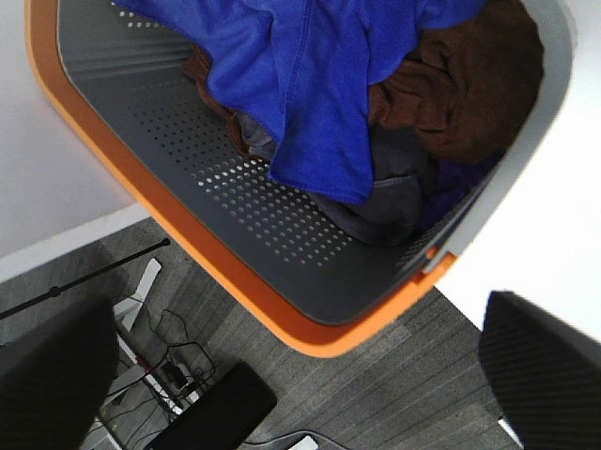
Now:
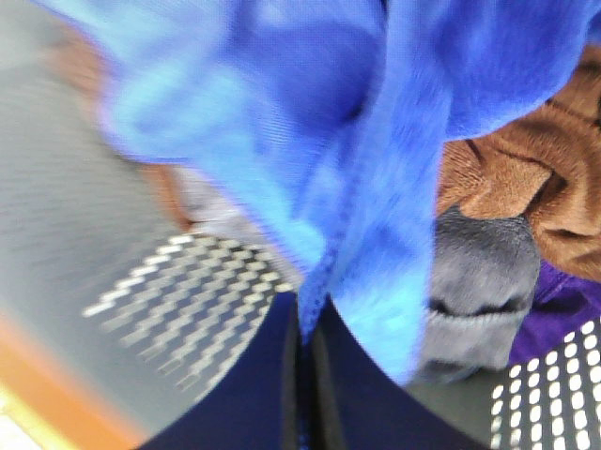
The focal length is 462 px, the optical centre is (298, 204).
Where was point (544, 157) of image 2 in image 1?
[415, 89]
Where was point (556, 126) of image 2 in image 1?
[421, 73]
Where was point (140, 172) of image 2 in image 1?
[221, 121]
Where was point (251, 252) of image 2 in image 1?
hidden
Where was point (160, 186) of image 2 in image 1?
[231, 128]
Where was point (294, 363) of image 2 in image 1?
on the gripper
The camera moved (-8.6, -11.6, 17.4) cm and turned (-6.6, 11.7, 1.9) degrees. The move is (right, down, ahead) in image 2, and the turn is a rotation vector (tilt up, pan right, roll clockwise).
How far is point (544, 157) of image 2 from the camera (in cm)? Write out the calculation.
In image 1: (415, 89)
Lens distortion: small
With the camera's turn undone = (415, 89) rotated by (6.6, -11.7, -1.9) degrees = (316, 32)
Parallax in x = 316 - 544 = -228 px
Pixels from centre = 316 - 298 = 18 px
Depth = (focal length * move right - pixels from centre * move ahead) / parallax = (462 * (-8.6) - 18 * 17.4) / (-228) = (-3973.2 - 313.2) / (-228) = -4286.4 / (-228) = 18.8 cm
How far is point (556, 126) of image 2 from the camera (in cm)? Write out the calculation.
In image 1: (421, 73)
Lens distortion: small
With the camera's turn undone = (421, 73) rotated by (6.6, -11.7, -1.9) degrees = (321, 16)
Parallax in x = 321 - 556 = -235 px
Pixels from centre = 321 - 298 = 23 px
Depth = (focal length * move right - pixels from centre * move ahead) / parallax = (462 * (-8.6) - 23 * 17.4) / (-235) = (-3973.2 - 400.2) / (-235) = -4373.4 / (-235) = 18.6 cm
